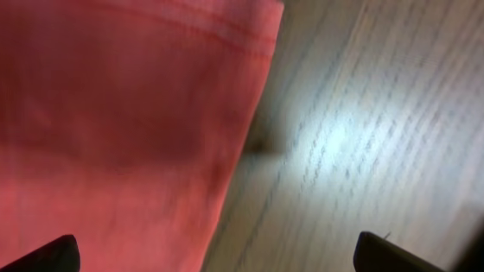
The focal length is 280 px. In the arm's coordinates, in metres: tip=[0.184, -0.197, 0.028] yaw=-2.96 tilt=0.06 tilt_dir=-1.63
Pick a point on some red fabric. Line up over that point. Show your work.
Red fabric: pixel (100, 90)
Going straight down, the gripper lands at: (213, 195)
Offset right in the image ≈ -0.046 m
Offset up in the image ≈ 0.049 m
Image right, in the arm's axes = (cos(yaw), sin(yaw)) = (cos(-2.96), sin(-2.96)) = (-0.984, -0.181)
Image up, in the arm's axes = (-sin(yaw), cos(yaw)) = (0.181, -0.984)
Move = offset right · image right + offset up · image up = -0.046 · (-0.984, -0.181) + 0.049 · (0.181, -0.984) = (0.054, -0.040) m
Goal = tip + move = (0.184, -0.197) + (0.054, -0.040) = (0.238, -0.237) m
Distance to move = √(0.054² + (-0.040)²) = 0.067 m
Lined up before moving (within 0.02 m)? 0.067 ≥ 0.02, so no
